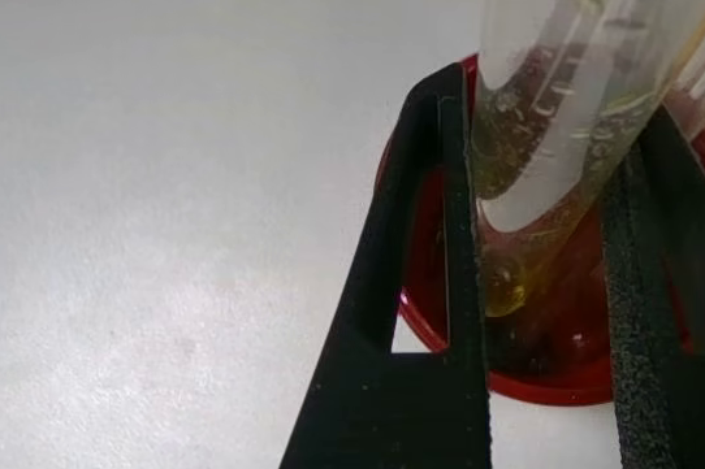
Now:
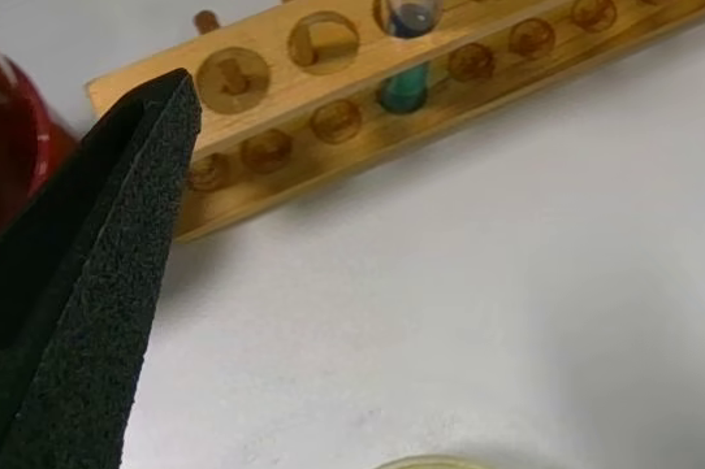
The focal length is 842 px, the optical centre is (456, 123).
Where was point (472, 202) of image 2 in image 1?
out of view
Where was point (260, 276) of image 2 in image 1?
out of view
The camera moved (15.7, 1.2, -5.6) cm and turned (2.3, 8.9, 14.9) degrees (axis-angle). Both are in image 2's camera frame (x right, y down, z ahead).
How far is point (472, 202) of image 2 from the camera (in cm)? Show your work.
In image 1: out of view, so can't triangulate
Depth: about 34.1 cm
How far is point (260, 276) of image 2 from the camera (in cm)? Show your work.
In image 1: out of view, so can't triangulate
Depth: about 32.5 cm
